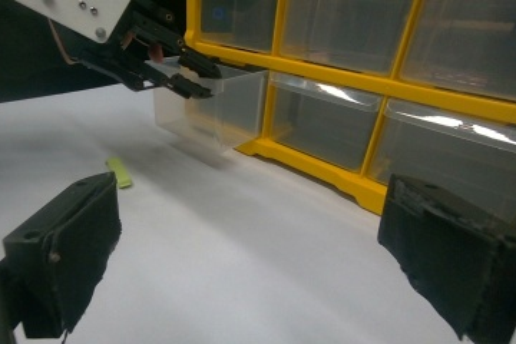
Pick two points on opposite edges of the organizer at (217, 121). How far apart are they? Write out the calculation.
Physical size ≈ 12.6 cm
Opposite edges: (154, 98), (262, 114)
Size in the image = sqrt((262 - 154)^2 + (114 - 98)^2) = 109 px
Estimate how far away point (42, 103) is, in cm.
53.5
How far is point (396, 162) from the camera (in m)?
0.28
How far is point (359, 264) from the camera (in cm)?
23.8
